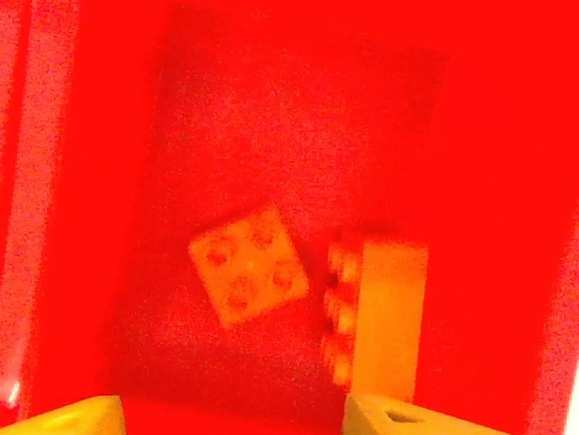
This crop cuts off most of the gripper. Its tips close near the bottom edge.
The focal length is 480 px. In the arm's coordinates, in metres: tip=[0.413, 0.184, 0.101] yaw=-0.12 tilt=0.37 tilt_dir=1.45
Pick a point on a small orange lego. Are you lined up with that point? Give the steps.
Small orange lego: pixel (250, 272)
Spot straight below the gripper: (231, 320)
Gap right in the image: about 0.006 m
Gap up in the image: about 0.017 m
Image right, in the arm's axes = (cos(yaw), sin(yaw)) = (cos(-0.12), sin(-0.12)) = (0.993, -0.120)
Image up, in the arm's axes = (-sin(yaw), cos(yaw)) = (0.120, 0.993)
Move = gap right * image right + gap up * image up = 0.006 * (0.993, -0.120) + 0.017 * (0.120, 0.993) = (0.008, 0.016) m
Goal = tip + move = (0.413, 0.184) + (0.008, 0.016) = (0.421, 0.200) m
Length of the move = sqrt(0.008^2 + 0.016^2) = 0.018 m
Lined up (within 0.02 m)? 0.018 < 0.02, so yes
